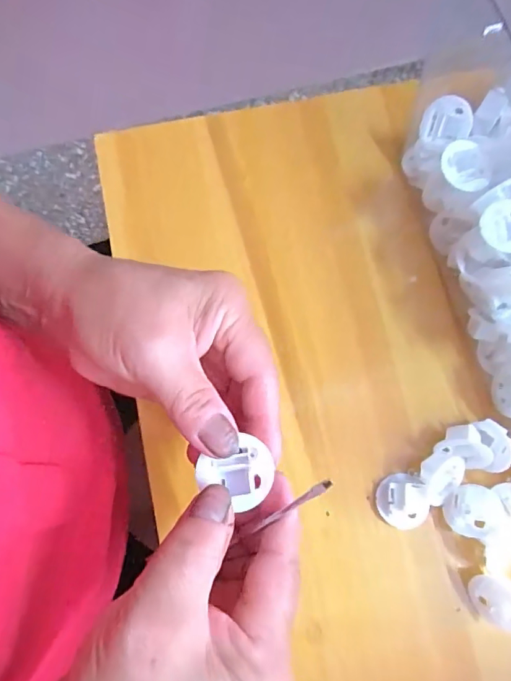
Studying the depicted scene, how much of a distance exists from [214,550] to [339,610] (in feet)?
0.49

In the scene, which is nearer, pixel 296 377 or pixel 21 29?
pixel 296 377

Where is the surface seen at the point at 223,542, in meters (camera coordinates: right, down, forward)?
(-0.012, 0.078, 0.176)

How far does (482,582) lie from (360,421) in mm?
119

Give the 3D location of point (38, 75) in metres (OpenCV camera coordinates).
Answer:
(-0.624, -0.755, 1.427)

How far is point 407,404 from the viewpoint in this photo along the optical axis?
31.2 cm

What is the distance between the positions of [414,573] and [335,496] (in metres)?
0.07

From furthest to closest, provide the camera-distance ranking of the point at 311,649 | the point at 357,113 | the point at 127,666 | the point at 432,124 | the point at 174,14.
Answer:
1. the point at 174,14
2. the point at 357,113
3. the point at 432,124
4. the point at 311,649
5. the point at 127,666

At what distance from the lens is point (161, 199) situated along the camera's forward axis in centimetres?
36.3

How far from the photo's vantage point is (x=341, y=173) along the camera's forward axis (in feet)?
1.21

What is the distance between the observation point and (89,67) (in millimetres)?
1336

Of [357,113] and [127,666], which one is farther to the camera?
[357,113]

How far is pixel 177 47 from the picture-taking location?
122.5 cm

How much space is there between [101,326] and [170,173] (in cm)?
21.0

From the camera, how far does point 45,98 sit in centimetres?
145.9

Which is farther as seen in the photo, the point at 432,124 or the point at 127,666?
the point at 432,124

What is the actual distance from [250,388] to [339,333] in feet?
0.46

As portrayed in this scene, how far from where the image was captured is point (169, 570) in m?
0.16

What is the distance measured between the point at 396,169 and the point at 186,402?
10.62 inches

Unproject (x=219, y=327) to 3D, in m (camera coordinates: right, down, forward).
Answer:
(-0.016, -0.005, 0.207)

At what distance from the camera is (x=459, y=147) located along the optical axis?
0.30m

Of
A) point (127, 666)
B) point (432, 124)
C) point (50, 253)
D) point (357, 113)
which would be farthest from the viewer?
point (357, 113)

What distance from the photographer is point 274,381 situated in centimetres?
20.7
